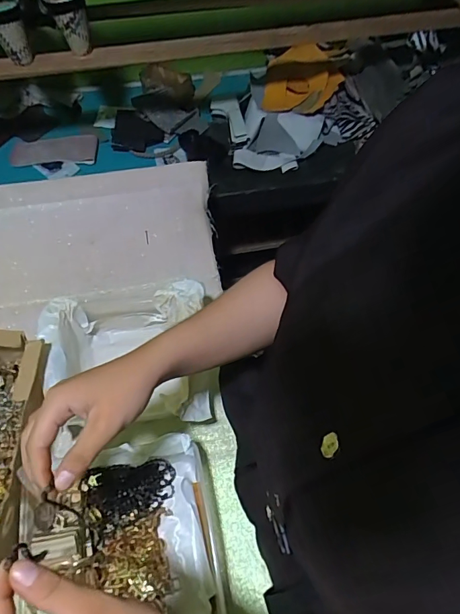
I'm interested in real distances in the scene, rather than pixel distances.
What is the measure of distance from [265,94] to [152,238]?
451 millimetres

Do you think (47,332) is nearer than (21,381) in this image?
No

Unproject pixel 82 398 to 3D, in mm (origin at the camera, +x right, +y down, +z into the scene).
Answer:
(-112, 69, 324)

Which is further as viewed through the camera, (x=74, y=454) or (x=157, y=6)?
(x=157, y=6)

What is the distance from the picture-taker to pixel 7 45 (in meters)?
0.66

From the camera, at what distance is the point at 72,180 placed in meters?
0.74

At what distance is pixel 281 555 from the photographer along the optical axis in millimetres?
397

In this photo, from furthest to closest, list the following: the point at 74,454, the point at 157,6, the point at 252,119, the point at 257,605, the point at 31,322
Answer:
the point at 252,119 > the point at 157,6 > the point at 31,322 > the point at 257,605 > the point at 74,454

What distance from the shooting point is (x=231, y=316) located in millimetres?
396

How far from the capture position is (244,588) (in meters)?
0.47

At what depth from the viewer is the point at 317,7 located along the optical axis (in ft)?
2.81

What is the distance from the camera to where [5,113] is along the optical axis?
3.305 feet

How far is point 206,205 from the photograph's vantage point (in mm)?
740

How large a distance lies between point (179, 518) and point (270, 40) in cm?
76.8

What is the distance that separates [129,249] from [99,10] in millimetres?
470

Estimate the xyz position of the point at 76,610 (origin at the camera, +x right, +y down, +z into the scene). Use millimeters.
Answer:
(-82, 162, 228)

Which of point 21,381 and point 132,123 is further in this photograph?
point 132,123

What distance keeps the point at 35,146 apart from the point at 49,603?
95.8 centimetres

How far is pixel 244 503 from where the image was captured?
1.452 feet

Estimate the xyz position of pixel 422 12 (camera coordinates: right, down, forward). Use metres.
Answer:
(0.344, -0.525, 0.761)

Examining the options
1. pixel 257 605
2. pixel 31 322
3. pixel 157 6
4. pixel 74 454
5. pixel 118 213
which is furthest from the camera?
pixel 157 6

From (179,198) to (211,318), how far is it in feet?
1.28

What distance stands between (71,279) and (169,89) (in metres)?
0.59
